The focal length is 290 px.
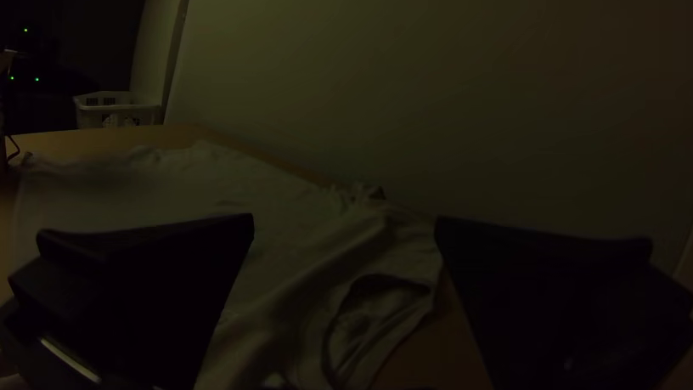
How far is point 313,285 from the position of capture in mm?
296

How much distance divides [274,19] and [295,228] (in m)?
0.58

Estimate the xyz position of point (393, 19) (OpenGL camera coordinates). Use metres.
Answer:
(0.099, 0.358, -0.517)

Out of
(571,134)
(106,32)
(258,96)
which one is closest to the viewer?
(571,134)

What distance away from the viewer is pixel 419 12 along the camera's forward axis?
0.49 m

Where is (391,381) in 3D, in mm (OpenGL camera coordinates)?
(36, -156, -203)

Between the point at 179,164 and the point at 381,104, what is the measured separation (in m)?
0.43

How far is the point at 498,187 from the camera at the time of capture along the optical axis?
51.1 cm

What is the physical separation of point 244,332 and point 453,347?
7.53 inches

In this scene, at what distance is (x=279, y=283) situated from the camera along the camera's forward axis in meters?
0.29

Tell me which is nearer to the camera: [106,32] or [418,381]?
[418,381]

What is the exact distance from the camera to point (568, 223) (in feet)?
1.48

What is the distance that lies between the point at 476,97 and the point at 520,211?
0.24 metres

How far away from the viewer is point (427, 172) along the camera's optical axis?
576 millimetres

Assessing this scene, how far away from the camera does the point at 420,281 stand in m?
0.32

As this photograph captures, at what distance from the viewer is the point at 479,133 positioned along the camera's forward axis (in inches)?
19.83

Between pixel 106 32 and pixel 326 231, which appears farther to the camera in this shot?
pixel 106 32

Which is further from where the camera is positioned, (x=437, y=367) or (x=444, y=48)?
(x=444, y=48)

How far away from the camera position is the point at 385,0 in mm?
511

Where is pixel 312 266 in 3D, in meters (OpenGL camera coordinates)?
(-0.038, -0.082, -0.323)

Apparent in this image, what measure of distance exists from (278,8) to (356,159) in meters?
0.46

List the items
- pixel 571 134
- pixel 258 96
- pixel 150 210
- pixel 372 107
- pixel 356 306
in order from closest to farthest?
pixel 356 306 < pixel 150 210 < pixel 571 134 < pixel 372 107 < pixel 258 96

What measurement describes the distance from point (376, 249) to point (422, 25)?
0.43 m
